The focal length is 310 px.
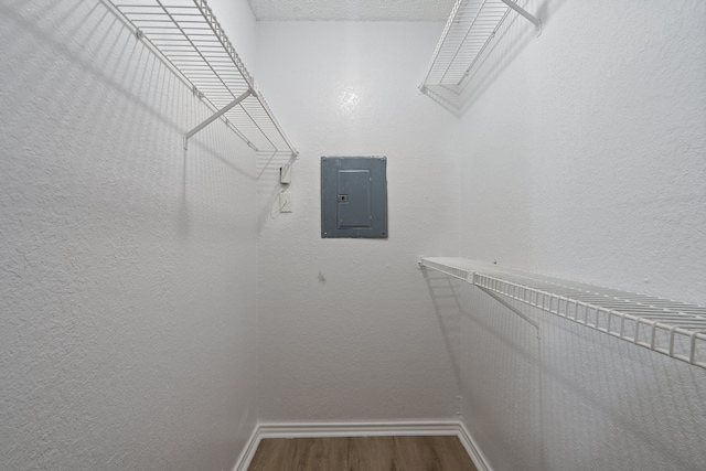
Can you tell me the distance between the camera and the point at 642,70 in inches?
26.8

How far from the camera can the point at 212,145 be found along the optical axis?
1237mm

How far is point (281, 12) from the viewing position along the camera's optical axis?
1.77 meters

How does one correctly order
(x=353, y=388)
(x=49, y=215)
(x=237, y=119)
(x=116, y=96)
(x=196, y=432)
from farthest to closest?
1. (x=353, y=388)
2. (x=237, y=119)
3. (x=196, y=432)
4. (x=116, y=96)
5. (x=49, y=215)

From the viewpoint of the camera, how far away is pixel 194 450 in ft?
3.51

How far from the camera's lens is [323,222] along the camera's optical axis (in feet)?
5.97

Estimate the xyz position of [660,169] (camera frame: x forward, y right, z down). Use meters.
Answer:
(0.65, 0.65, -0.14)

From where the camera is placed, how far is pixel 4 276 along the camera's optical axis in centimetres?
47

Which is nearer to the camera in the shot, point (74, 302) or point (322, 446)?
point (74, 302)

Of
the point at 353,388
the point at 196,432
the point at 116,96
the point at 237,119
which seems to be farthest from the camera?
the point at 353,388

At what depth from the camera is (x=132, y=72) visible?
2.52ft

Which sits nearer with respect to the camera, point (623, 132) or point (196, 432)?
point (623, 132)

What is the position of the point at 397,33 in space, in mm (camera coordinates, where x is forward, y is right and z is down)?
(1846, 267, -1207)

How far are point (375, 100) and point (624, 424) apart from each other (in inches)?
68.5

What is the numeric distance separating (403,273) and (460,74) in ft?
3.83

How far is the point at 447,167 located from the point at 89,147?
1656 millimetres

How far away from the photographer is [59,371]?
1.85 feet

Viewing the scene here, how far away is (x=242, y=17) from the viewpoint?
158cm

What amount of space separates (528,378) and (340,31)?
79.1 inches

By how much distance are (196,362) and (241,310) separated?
464 mm

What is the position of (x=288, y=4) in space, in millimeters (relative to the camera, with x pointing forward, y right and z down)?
(1708, -357, -1275)

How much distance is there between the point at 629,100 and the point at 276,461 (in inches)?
78.4
